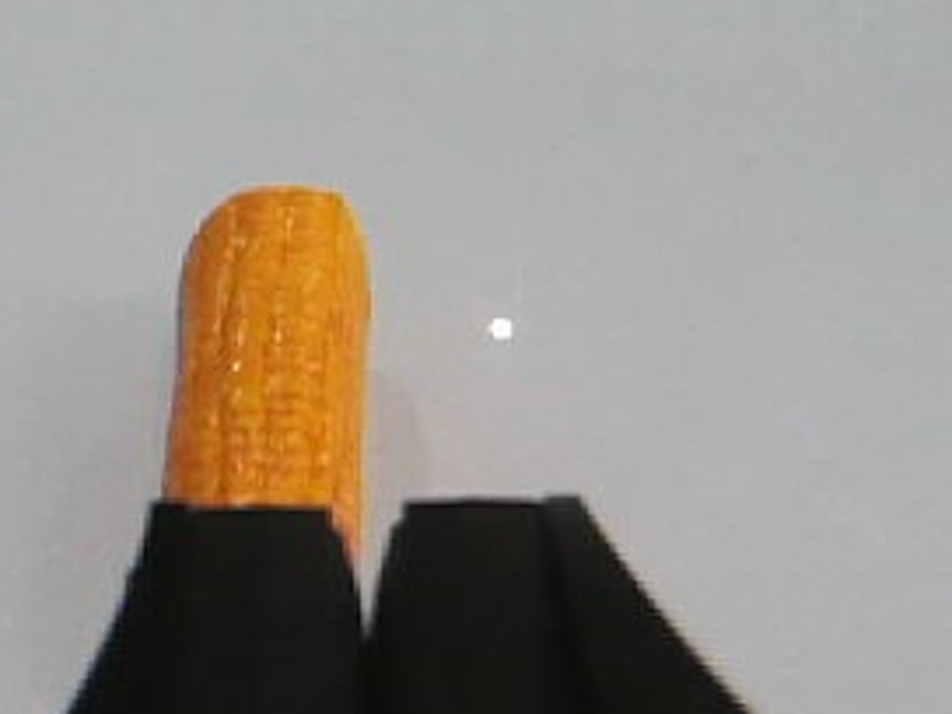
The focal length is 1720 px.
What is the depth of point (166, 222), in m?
0.473
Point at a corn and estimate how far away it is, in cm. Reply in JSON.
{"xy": [264, 432], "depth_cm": 33.2}
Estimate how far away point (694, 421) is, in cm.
39.2
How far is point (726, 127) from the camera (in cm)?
50.7
